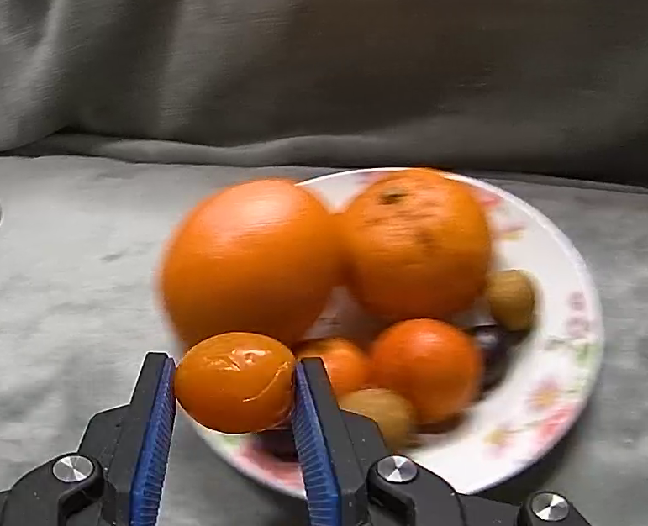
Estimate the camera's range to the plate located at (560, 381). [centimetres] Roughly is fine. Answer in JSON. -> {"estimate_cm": 18}
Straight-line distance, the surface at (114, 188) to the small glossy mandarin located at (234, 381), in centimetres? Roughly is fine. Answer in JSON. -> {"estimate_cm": 27}
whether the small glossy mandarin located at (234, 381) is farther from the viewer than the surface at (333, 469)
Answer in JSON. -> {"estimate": true}
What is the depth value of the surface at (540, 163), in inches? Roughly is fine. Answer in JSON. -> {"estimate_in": 12}
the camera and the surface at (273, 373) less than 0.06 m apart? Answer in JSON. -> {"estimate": false}
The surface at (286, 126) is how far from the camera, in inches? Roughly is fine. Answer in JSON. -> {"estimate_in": 13}
